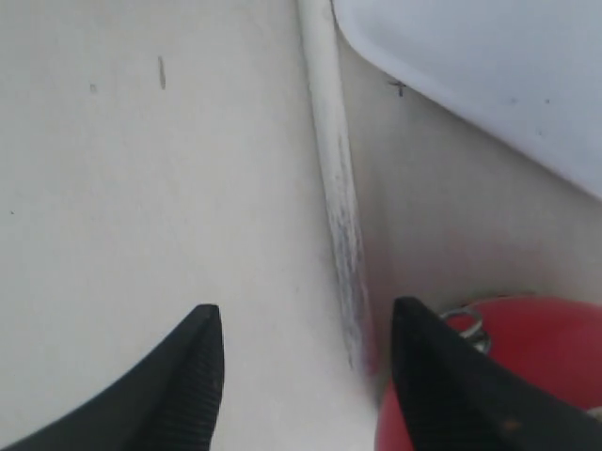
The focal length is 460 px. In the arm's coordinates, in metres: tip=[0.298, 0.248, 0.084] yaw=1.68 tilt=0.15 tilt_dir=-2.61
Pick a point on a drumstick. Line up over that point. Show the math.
Drumstick: at (336, 196)
Going straight down, the gripper lands at: (313, 229)
Gap right in the image: about 0.011 m
Gap up in the image: about 0.018 m
Image right, in the arm's axes = (cos(yaw), sin(yaw)) = (cos(1.68), sin(1.68)) = (-0.109, 0.994)
Image up, in the arm's axes = (-sin(yaw), cos(yaw)) = (-0.994, -0.109)
Move = gap right * image right + gap up * image up = 0.011 * (-0.109, 0.994) + 0.018 * (-0.994, -0.109) = (-0.019, 0.009) m
New position = tip + move = (0.298, 0.248) + (-0.019, 0.009) = (0.279, 0.257) m
Length of the move = sqrt((-0.019)^2 + 0.009^2) = 0.021 m
Lined up already (within 0.02 m)? 0.021 >= 0.02, so no
